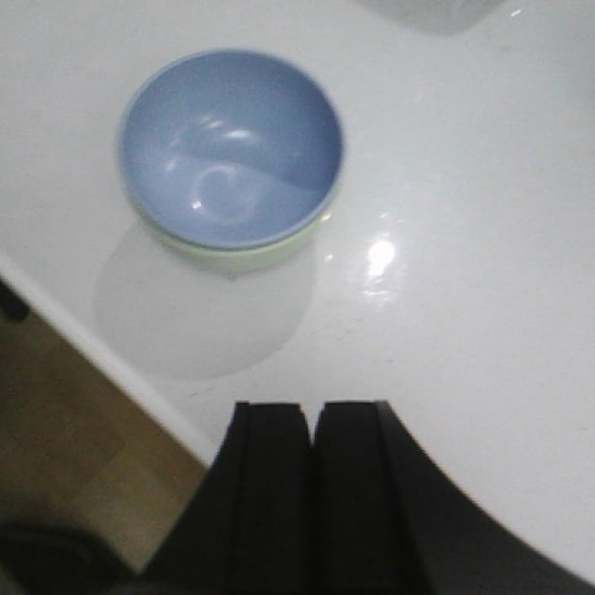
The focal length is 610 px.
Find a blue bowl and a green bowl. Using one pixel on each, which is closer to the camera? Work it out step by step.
Blue bowl: at (232, 146), depth ≈ 42.4 cm
Green bowl: at (234, 258), depth ≈ 35.3 cm
Compare the depths: 35.3 < 42.4
Answer: green bowl
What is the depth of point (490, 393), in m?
0.37
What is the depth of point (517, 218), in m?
0.44
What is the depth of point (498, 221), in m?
0.43
